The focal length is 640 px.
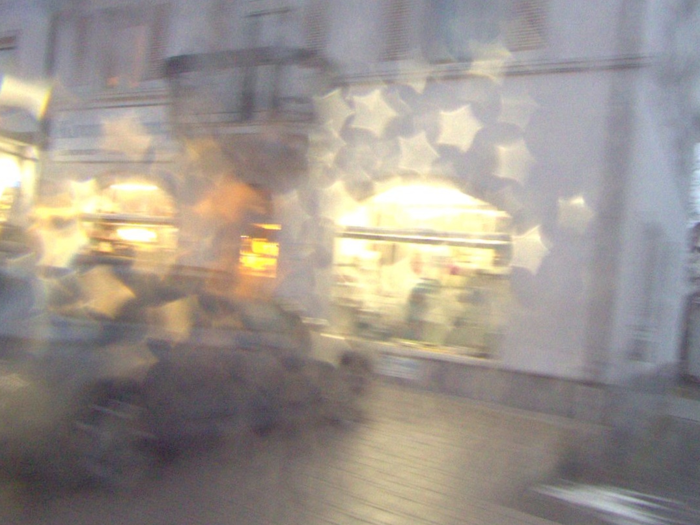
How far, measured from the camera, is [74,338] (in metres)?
4.13

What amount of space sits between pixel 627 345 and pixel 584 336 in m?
0.81

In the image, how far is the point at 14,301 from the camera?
3.99 m

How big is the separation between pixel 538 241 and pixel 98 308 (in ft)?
20.1

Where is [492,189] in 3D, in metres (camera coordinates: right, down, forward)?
(2.06, -1.01, 9.18)

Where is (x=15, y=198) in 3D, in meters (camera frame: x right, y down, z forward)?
(-7.25, -1.30, 15.07)

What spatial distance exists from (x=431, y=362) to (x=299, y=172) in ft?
12.7

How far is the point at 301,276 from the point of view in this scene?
10852 millimetres

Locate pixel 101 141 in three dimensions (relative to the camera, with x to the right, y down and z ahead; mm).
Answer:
(-4958, -2311, 13791)

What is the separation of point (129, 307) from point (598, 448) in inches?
204

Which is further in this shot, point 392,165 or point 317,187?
point 317,187

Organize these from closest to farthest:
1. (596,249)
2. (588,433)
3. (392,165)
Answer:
(588,433)
(596,249)
(392,165)

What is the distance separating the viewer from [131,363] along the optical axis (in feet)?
14.4

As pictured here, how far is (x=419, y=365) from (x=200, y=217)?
5.12m

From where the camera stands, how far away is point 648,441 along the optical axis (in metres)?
10.0

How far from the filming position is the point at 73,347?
4.11 m

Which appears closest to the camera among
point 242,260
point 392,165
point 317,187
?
point 392,165

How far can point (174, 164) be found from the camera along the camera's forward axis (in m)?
12.6

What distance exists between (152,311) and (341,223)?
6.21 metres

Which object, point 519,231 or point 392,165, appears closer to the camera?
point 519,231

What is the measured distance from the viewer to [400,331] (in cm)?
1066

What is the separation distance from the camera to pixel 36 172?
48.8 feet
